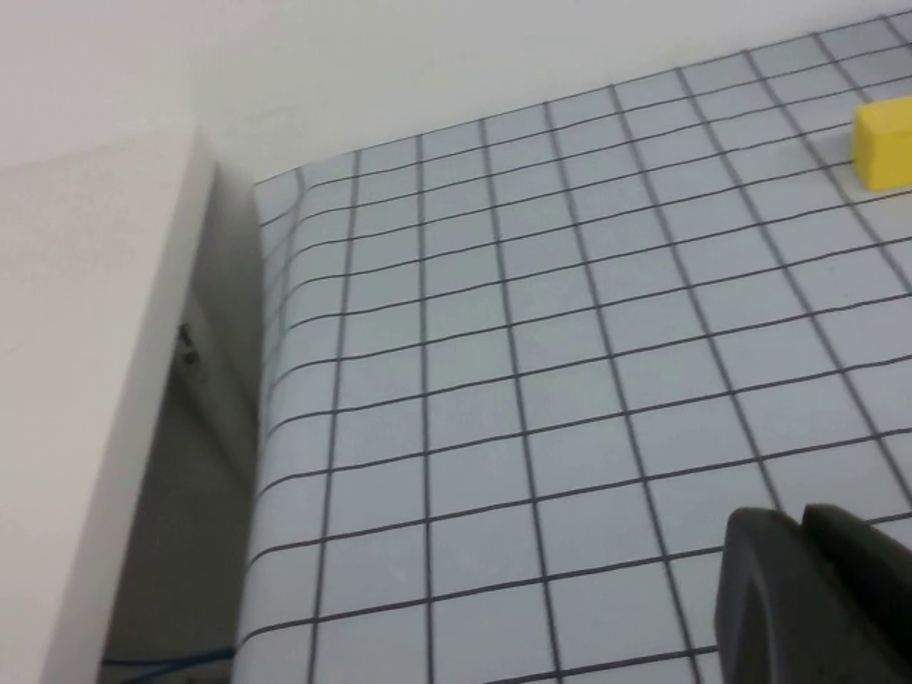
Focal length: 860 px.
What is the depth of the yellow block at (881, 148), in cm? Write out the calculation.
Actual size ≈ 5.0 cm
Opposite edges: (881, 101), (881, 191)
Size in the image = 191 − 101 = 90 px
Distance = focal length × actual size ÷ size in the image = 860 × 5.0 ÷ 90 = 47.8 cm
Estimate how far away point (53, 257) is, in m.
0.550
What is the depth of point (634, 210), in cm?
51.8
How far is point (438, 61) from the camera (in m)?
0.622
